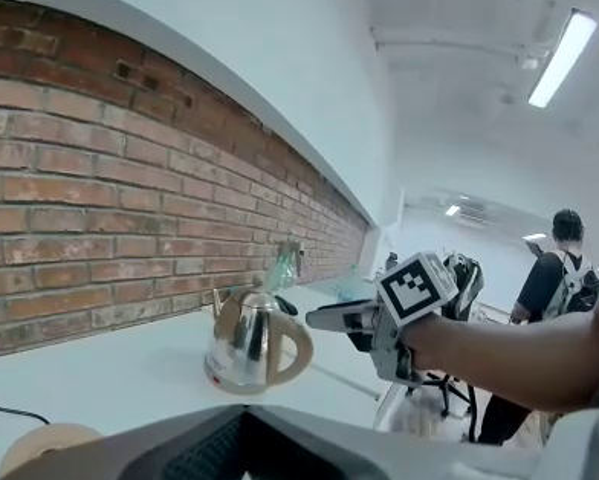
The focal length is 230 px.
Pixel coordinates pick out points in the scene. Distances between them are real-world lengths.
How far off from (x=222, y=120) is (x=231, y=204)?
0.915ft

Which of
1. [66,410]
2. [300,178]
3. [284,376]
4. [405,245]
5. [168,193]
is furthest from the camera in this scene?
[405,245]

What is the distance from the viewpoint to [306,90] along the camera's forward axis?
0.874 m

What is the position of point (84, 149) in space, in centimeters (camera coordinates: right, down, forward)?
(-41.9, -21.5, 34.6)

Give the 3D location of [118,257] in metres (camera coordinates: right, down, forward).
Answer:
(-0.423, 0.025, 0.440)

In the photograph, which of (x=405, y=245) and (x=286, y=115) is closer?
(x=286, y=115)

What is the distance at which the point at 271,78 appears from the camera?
0.661 meters

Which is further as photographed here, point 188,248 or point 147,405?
point 188,248

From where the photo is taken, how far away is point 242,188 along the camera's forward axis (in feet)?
2.730

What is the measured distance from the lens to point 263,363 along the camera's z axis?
38.8 centimetres

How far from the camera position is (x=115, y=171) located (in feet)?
1.367

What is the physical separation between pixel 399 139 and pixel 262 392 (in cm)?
398.4

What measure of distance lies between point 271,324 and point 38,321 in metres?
0.497

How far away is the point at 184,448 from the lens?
0.048 m

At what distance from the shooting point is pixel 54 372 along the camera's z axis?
0.729 ft

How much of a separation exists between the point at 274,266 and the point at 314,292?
0.505 m

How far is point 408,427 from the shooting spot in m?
1.403

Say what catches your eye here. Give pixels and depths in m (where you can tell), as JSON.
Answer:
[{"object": "person", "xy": [560, 266]}, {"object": "kettle", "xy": [251, 341], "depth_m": 0.388}]
